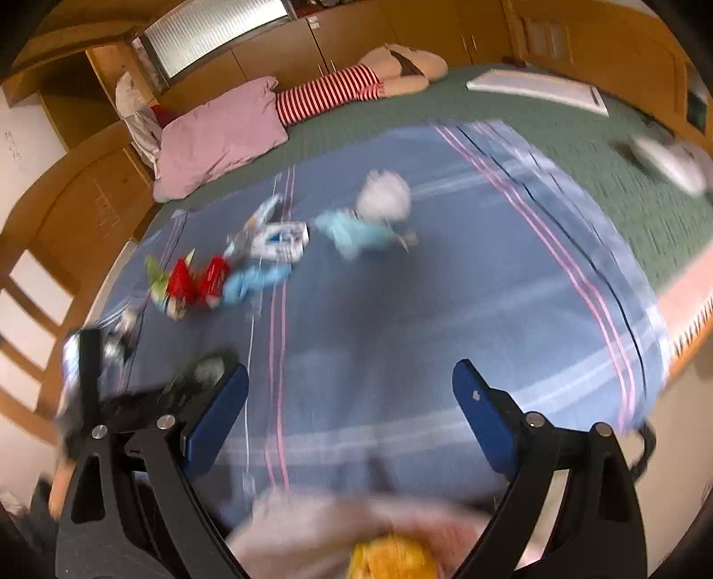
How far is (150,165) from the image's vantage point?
88.8cm

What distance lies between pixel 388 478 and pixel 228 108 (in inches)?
44.71

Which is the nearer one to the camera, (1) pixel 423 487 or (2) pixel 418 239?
(1) pixel 423 487

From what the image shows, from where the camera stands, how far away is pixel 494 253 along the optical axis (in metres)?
0.271

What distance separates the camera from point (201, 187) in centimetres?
80.3

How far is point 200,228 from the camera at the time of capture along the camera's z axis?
56.4 cm

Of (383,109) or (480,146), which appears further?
(383,109)

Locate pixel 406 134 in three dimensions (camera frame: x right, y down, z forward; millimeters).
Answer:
(113, -331, 512)

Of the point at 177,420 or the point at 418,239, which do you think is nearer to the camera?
the point at 177,420

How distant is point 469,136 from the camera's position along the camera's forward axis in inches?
16.90

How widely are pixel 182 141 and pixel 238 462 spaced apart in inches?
41.01

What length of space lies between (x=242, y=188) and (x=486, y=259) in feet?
1.965

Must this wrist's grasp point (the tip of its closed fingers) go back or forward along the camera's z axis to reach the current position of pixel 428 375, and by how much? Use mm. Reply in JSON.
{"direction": "forward", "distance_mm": 89}

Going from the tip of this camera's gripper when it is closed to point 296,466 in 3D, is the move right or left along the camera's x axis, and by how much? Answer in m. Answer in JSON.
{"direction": "left", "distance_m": 0.051}

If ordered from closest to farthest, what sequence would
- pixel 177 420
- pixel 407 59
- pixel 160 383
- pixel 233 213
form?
1. pixel 177 420
2. pixel 160 383
3. pixel 233 213
4. pixel 407 59

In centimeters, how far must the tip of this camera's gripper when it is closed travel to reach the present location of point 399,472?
12.1

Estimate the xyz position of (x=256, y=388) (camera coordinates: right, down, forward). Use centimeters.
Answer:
(-10.1, 10.4, 26.0)

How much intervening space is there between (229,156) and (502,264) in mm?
840

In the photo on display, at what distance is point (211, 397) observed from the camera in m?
0.082

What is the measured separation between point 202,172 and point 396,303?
83.5cm

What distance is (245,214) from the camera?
1.693 feet

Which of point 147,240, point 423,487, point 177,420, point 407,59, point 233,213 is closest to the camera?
point 177,420

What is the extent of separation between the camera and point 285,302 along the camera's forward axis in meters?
0.325

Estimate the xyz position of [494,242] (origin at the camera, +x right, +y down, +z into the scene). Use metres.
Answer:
(0.161, -0.053, 0.280)

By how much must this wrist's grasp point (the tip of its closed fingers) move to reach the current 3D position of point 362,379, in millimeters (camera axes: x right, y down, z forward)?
(7, 44, 106)

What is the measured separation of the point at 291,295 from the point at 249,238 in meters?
0.132

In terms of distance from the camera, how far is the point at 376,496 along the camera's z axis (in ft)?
0.551
